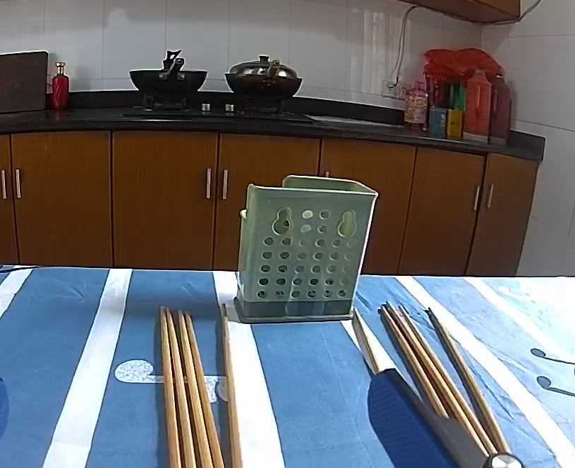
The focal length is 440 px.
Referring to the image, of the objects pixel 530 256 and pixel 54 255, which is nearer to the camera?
pixel 54 255

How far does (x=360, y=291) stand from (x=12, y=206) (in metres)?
1.361

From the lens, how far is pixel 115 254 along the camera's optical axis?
1.515 meters

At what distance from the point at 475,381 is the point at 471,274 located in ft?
5.608

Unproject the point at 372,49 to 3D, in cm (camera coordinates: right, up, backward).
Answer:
(47.1, 93.7, -208.1)

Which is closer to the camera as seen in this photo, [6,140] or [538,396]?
[538,396]

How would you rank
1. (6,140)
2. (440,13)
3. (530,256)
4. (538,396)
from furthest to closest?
(440,13) → (530,256) → (6,140) → (538,396)

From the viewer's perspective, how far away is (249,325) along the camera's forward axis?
0.437m

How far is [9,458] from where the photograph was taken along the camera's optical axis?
211mm

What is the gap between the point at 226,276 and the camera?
54.1cm

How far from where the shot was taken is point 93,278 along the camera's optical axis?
485mm

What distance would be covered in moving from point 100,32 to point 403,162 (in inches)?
57.35

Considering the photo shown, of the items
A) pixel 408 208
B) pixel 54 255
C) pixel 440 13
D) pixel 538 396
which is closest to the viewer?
pixel 538 396

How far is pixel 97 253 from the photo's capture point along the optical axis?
4.905 ft

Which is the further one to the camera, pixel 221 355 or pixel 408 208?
pixel 408 208

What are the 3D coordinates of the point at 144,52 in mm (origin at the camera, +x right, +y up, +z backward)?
(-627, 855, -1818)

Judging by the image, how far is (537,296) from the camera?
61.3cm

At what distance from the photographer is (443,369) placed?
389mm

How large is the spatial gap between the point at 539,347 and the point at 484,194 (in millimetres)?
1508

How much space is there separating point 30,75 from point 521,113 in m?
2.408

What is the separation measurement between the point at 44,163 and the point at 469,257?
5.974 ft

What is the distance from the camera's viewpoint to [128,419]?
0.910 ft

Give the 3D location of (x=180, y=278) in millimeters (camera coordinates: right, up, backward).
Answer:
(-130, -54, -519)
